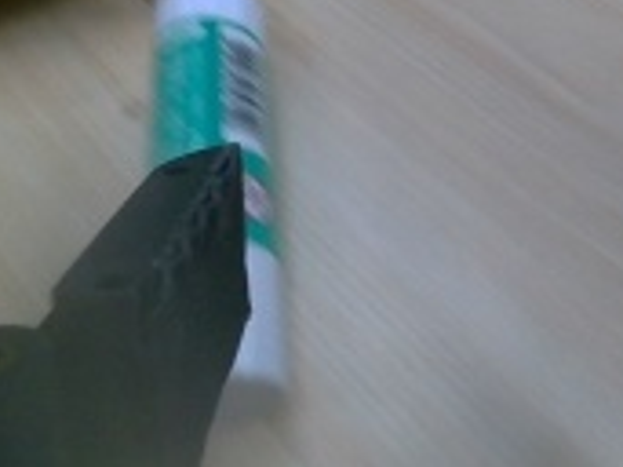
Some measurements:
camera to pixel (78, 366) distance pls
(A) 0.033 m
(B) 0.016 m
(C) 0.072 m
C
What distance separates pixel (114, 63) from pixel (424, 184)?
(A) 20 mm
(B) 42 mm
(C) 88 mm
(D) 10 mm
C
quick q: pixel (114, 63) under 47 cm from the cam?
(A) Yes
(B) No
A
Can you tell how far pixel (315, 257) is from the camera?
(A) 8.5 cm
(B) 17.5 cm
B
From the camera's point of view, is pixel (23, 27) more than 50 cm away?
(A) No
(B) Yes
A
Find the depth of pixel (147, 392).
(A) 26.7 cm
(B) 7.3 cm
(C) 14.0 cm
B
